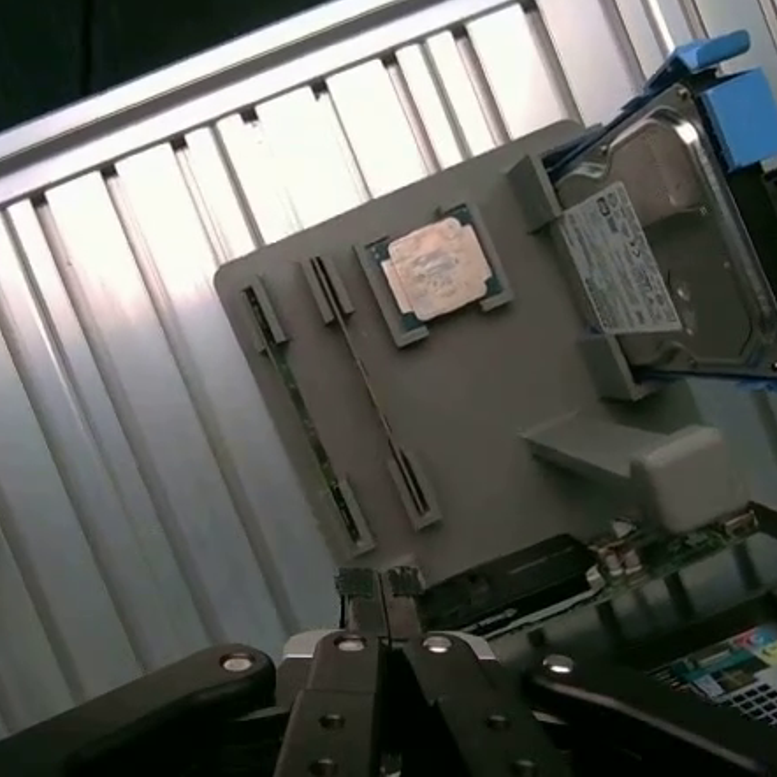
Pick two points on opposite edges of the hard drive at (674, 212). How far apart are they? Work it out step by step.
True size ≈ 10.0 cm
Edge pixels: (634, 113), (740, 375)
Size in pixels = √((740 − 634)² + (375 − 113)²) = 283 px
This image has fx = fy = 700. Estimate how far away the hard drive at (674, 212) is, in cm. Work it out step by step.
Distance = focal length × true size ÷ size in pixels = 700 × 10.0 ÷ 283 = 24.7 cm
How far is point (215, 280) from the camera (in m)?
0.359
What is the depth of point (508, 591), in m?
0.296
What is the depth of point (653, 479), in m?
0.225
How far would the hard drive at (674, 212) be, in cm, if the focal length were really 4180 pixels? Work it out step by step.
Distance = focal length × true size ÷ size in pixels = 4180 × 10.0 ÷ 283 = 147.7 cm
